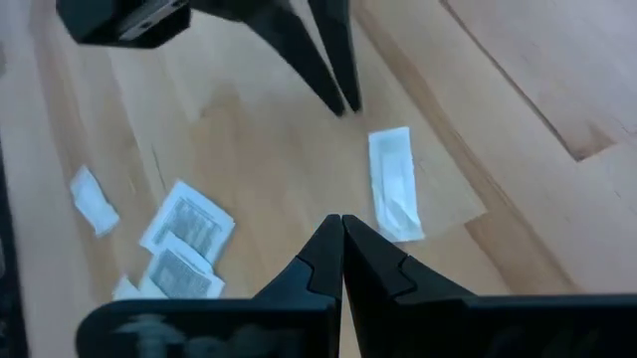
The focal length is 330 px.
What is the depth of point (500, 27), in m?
0.169
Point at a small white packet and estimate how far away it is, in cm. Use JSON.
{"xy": [390, 143], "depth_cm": 17.7}
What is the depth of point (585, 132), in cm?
14.7
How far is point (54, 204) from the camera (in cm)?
25.7
